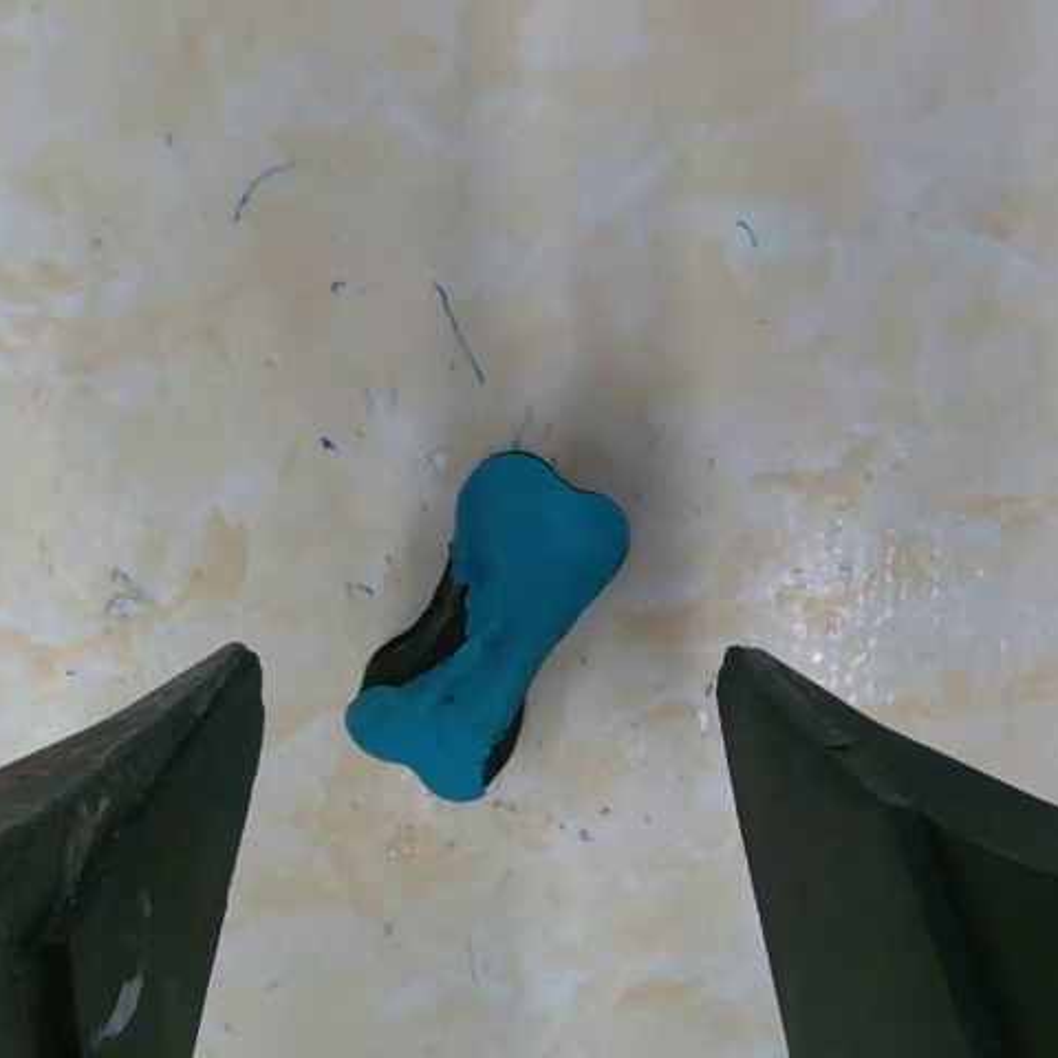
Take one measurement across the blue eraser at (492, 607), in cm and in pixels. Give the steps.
Real size ≈ 7.0 cm
Edge pixels: (397, 764), (568, 483)
Apparent size = sqrt((568 - 397)^2 + (764 - 483)^2) = 329 px
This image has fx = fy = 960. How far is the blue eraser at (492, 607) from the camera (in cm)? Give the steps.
Depth = focal length * real size / apparent size = 960 * 7.0 / 329 = 20.4 cm
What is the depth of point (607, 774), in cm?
22.3
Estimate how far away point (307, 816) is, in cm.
23.0
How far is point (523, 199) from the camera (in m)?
0.21
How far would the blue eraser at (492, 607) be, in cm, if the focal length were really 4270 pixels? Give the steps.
Depth = focal length * real size / apparent size = 4270 * 7.0 / 329 = 90.9 cm
